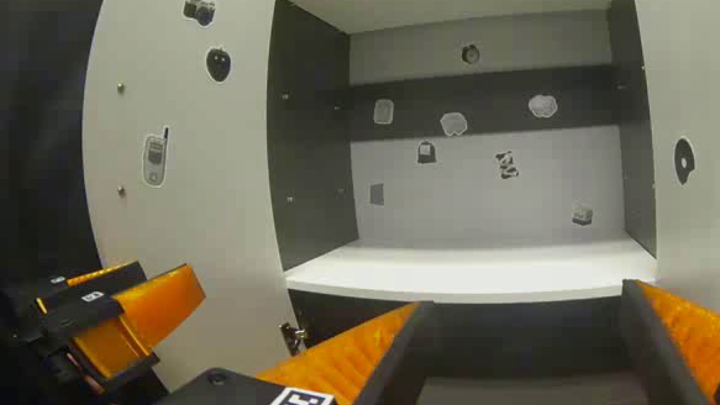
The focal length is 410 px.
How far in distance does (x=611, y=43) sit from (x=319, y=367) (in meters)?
0.761

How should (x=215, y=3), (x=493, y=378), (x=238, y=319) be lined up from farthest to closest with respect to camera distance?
(x=493, y=378), (x=238, y=319), (x=215, y=3)

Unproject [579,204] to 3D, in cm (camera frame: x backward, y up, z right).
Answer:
(-69.1, -1.6, 42.7)

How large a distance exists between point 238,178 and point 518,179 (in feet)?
1.716

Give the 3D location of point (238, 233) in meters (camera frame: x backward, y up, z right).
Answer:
(-0.533, -0.054, -0.171)

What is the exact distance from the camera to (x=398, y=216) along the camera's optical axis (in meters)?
0.860

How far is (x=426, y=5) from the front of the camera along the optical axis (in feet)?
1.953

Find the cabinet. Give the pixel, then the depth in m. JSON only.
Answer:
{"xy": [463, 46], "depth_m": 0.711}

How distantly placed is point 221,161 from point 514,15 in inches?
24.22

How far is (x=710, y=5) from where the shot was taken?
16.3 cm

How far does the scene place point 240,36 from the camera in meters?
0.480

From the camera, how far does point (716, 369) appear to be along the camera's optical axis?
2.47 inches

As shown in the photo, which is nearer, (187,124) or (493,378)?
(187,124)

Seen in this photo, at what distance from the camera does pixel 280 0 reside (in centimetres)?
55.4

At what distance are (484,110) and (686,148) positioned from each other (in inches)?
19.40

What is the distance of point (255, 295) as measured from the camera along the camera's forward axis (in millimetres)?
560

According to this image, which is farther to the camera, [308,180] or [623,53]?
[308,180]

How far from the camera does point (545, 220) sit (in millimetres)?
729
